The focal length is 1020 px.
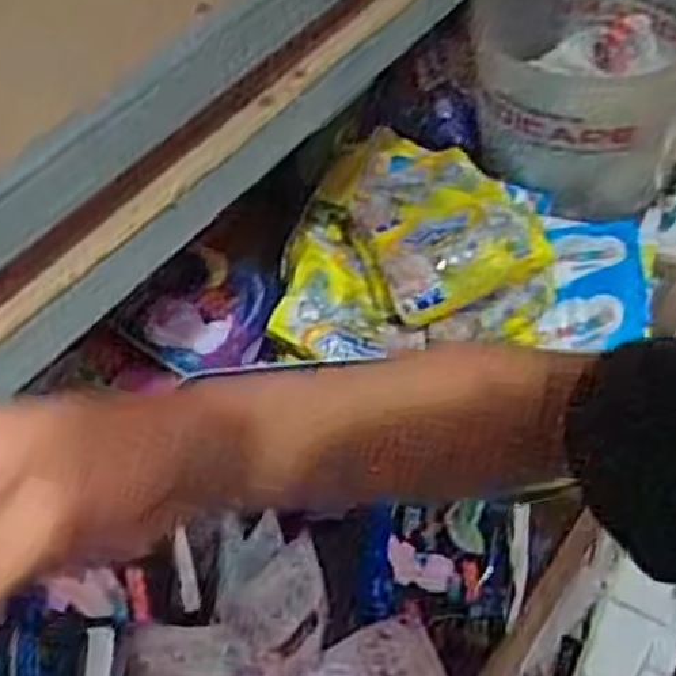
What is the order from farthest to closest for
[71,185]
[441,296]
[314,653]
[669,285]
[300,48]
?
[669,285] > [441,296] > [314,653] > [300,48] > [71,185]

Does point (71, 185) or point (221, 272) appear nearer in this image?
point (71, 185)

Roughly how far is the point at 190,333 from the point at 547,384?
0.501 meters

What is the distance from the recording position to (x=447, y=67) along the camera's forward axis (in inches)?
45.26

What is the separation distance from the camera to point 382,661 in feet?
2.485

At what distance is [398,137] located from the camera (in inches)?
45.36

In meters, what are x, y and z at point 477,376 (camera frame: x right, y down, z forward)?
(0.065, 0.018, 0.477)

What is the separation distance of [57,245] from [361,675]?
17.09 inches

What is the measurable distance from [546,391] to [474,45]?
747mm

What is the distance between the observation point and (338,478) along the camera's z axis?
43.3 cm

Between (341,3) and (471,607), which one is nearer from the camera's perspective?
(341,3)

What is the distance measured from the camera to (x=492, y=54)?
1.170m

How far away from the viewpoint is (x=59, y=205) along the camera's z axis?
17.76 inches

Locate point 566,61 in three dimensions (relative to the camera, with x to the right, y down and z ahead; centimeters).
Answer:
(27.4, -33.1, 121.5)

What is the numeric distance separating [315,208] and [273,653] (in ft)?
1.618

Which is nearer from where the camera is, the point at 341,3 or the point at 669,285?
the point at 341,3

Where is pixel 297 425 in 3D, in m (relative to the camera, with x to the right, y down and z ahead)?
(-0.016, 0.034, 0.400)

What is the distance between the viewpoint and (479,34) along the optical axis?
113.0cm

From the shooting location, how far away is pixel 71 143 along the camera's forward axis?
1.435ft

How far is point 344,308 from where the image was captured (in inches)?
35.08

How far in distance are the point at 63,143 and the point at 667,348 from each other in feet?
0.966

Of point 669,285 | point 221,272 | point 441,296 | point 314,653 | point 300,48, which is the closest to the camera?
point 300,48

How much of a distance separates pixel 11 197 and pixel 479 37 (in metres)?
0.820
